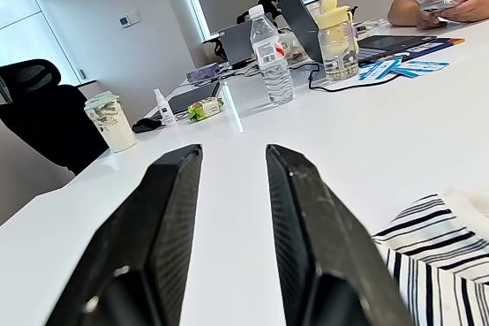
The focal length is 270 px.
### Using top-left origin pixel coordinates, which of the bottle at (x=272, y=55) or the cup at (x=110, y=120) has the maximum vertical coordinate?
the cup

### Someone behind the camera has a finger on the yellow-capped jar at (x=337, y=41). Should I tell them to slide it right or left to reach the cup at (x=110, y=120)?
left

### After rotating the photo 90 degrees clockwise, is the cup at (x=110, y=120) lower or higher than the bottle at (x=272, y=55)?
higher

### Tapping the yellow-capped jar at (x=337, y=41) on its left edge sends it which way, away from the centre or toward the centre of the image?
away from the centre

